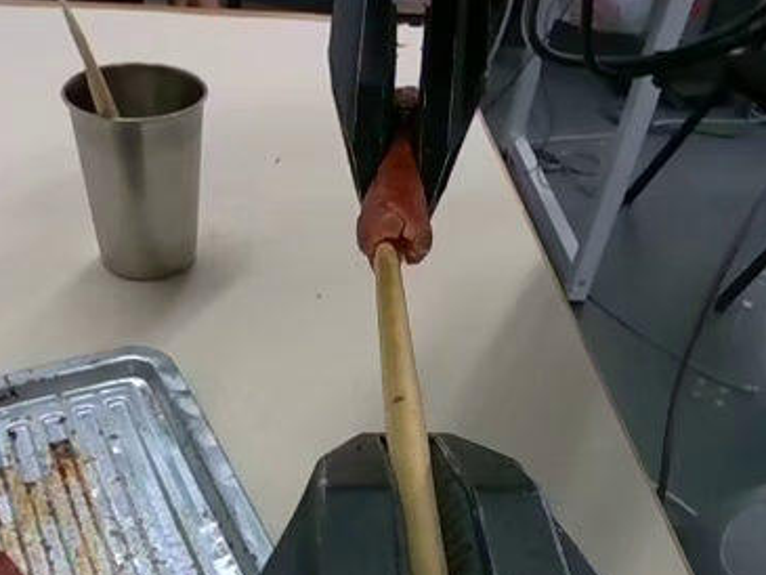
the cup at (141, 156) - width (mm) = 54
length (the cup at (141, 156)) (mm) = 99
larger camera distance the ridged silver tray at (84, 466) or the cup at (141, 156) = cup
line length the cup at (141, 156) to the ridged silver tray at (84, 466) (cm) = 14.3
